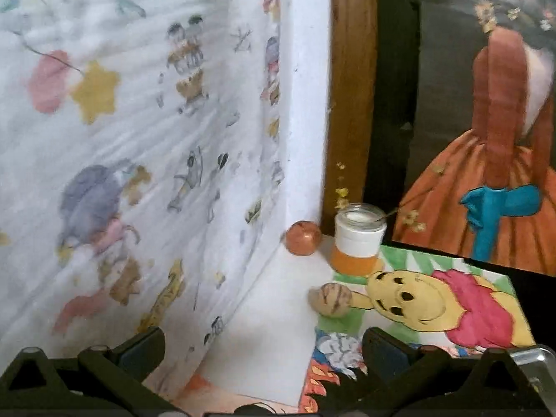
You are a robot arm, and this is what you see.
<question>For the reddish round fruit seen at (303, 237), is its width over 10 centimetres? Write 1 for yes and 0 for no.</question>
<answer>0</answer>
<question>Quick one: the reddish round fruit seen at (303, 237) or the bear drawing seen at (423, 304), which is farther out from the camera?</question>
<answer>reddish round fruit</answer>
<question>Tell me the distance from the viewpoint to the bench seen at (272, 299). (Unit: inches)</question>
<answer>18.3</answer>
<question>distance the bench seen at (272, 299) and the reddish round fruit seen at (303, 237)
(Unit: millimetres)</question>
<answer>137</answer>
